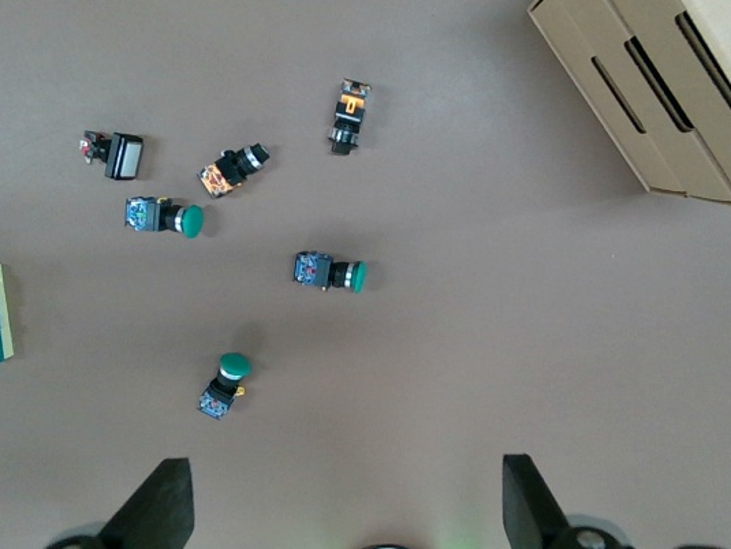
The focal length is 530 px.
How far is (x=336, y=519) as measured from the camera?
2.331 ft

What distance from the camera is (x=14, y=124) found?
0.614 meters

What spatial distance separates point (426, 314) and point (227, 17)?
0.401 metres

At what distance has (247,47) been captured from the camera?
22.78 inches

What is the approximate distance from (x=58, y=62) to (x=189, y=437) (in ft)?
1.556

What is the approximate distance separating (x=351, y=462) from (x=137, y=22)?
579 mm

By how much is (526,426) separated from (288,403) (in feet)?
0.993

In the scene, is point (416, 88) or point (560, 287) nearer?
point (416, 88)

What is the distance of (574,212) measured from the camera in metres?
0.597

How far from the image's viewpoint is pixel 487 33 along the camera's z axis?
55.9 centimetres

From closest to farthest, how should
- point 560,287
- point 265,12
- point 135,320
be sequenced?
point 265,12, point 560,287, point 135,320

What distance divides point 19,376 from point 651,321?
31.23 inches

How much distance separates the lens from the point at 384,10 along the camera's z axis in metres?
0.561

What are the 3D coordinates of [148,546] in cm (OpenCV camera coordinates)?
(-5.0, 6.3, 12.4)

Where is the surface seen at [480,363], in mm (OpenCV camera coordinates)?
(142, 110, 647)

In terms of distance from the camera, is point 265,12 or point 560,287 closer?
point 265,12

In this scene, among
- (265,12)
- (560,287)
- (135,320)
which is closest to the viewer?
(265,12)

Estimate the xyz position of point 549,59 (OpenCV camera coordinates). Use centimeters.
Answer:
(19.9, -23.3, 56.1)

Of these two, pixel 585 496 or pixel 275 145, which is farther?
pixel 585 496

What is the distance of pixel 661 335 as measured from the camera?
2.044 ft

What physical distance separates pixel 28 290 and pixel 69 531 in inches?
13.65

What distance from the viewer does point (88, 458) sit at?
71.1 cm

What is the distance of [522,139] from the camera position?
0.583 metres
